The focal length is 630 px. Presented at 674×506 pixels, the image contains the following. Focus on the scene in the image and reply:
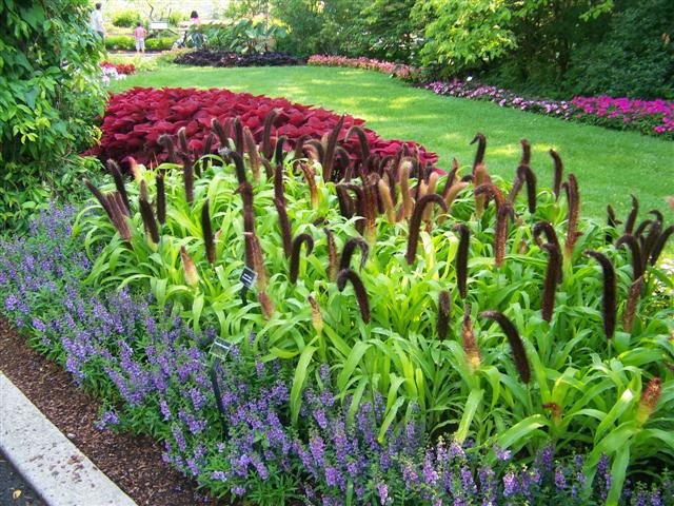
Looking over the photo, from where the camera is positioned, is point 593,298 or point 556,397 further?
point 593,298

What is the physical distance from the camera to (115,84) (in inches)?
570

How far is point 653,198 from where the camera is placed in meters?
6.11

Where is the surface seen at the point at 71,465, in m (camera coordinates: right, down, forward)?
(-1.05, 0.84, 2.47)

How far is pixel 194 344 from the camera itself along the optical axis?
2.71 m

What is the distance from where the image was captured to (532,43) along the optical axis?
13422 millimetres

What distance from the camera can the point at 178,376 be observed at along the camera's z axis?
102 inches

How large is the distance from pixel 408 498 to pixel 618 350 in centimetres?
97

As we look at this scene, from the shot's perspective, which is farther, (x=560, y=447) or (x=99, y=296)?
(x=99, y=296)

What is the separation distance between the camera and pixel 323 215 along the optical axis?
352 cm

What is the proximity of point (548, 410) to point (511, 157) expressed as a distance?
5827mm

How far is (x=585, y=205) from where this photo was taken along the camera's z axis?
19.2 ft

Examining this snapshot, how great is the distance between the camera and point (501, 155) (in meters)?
7.61

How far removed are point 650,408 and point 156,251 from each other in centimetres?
239

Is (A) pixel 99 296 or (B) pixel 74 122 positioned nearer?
(A) pixel 99 296

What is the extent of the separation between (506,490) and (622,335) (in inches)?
30.5

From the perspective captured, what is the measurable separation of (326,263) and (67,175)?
9.21 ft

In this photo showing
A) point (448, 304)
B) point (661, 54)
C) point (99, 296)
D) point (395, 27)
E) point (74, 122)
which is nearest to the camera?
point (448, 304)

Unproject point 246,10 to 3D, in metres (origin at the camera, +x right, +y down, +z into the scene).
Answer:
(-3.79, -10.21, 26.36)

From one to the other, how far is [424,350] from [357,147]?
2516 mm

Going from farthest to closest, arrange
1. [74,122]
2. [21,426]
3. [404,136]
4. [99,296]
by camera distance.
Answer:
[404,136]
[74,122]
[99,296]
[21,426]

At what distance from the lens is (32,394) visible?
3.01 m

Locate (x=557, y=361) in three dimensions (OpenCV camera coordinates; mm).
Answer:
(818, 400, 2324)
